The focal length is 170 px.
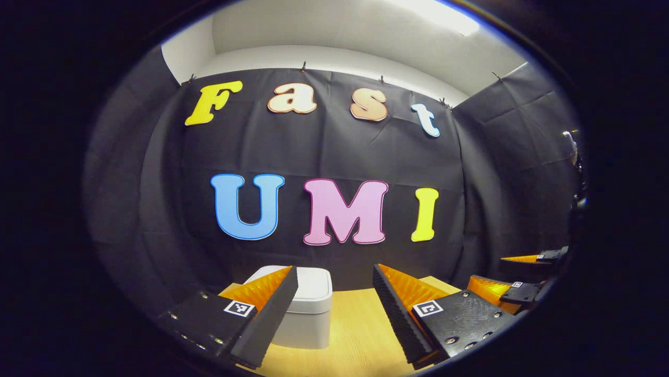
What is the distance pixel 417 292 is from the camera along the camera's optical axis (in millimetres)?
82

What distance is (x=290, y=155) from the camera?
0.664 m

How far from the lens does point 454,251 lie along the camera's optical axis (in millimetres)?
792

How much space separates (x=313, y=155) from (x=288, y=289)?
62.8cm

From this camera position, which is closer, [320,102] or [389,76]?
[320,102]

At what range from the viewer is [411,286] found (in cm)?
9.2

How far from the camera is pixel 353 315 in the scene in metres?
0.494

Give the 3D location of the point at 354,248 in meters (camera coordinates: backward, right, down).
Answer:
(-0.693, 0.088, 0.298)

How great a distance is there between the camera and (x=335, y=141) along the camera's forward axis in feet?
2.321

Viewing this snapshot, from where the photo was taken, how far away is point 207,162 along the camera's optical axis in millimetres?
574

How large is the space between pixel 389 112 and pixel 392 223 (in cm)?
64.8

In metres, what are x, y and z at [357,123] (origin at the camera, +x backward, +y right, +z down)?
(-0.738, 0.106, -0.350)

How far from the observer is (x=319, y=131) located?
69.7cm

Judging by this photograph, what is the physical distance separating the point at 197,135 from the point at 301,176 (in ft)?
1.866

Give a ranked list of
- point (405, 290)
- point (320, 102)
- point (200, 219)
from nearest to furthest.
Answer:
1. point (405, 290)
2. point (200, 219)
3. point (320, 102)

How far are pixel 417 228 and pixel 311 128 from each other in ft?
2.420

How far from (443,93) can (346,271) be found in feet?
5.191

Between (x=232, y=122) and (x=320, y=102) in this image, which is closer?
(x=232, y=122)

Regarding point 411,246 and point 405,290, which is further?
point 411,246

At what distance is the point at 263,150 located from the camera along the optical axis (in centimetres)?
63.8

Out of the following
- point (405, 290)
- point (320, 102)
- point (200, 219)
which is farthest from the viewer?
point (320, 102)

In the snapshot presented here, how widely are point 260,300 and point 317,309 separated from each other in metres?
0.259

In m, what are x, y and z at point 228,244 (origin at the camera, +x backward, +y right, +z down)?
(-0.594, -0.469, 0.276)
